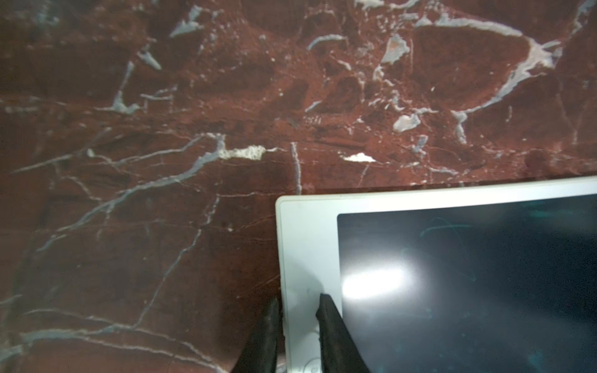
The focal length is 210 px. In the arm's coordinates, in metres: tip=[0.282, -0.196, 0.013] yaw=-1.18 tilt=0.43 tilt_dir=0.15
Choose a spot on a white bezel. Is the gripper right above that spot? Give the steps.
White bezel: at (310, 258)
Where the gripper would land: (298, 302)
Gap right in the picture ~ 0.005 m
Gap up in the picture ~ 0.021 m
Picture right, in the arm's axes = (cos(yaw), sin(yaw)) = (cos(-1.18), sin(-1.18)) = (0.381, -0.925)
Picture up, in the arm's axes = (-sin(yaw), cos(yaw)) = (0.925, 0.381)
Move = gap right * picture right + gap up * picture up = 0.005 * (0.381, -0.925) + 0.021 * (0.925, 0.381) = (0.021, 0.003) m
Goal = tip + move = (0.282, -0.196) + (0.021, 0.003) = (0.303, -0.193) m
Length of the move = sqrt(0.021**2 + 0.003**2) = 0.021 m
Lined up (within 0.02 m)? 0.021 >= 0.02, so no
